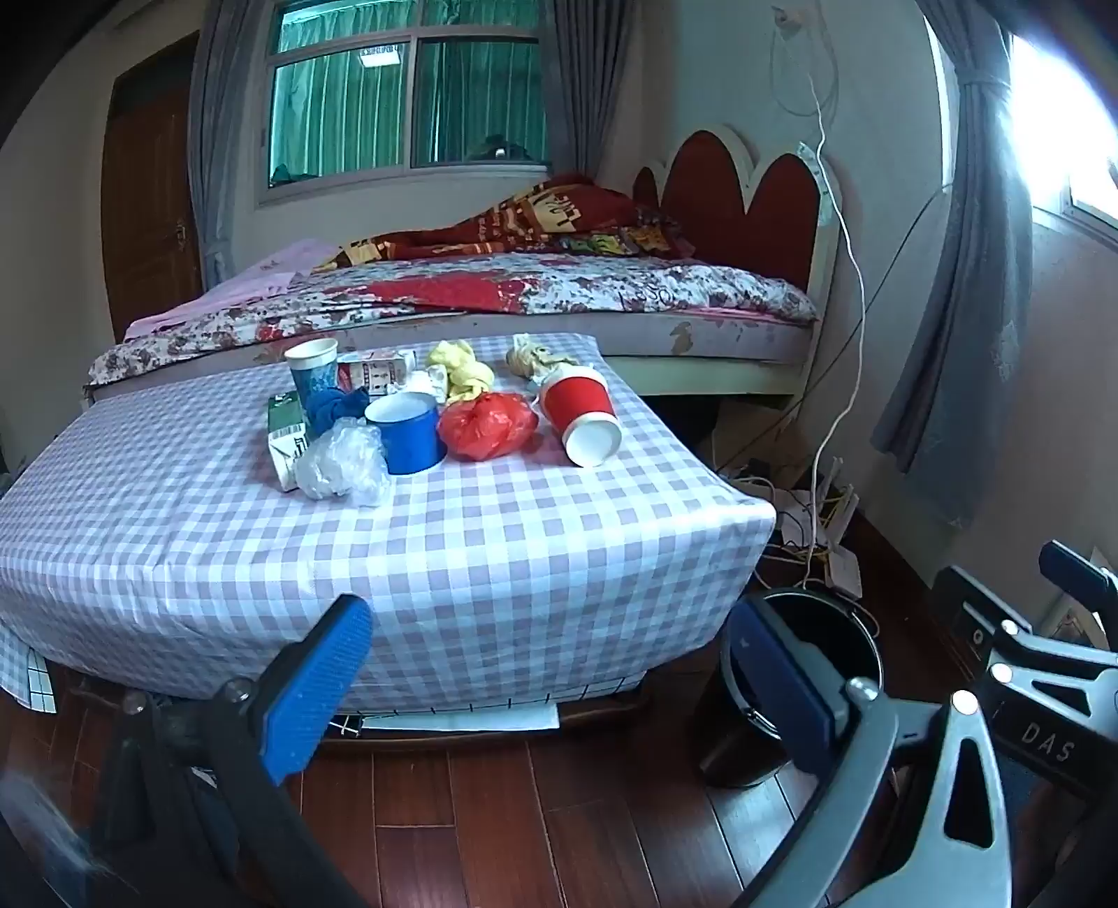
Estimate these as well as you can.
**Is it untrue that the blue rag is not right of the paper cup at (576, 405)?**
No

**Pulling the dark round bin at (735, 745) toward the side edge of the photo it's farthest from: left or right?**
Left

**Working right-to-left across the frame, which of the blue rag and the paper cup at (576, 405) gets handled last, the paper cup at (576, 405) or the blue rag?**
The blue rag

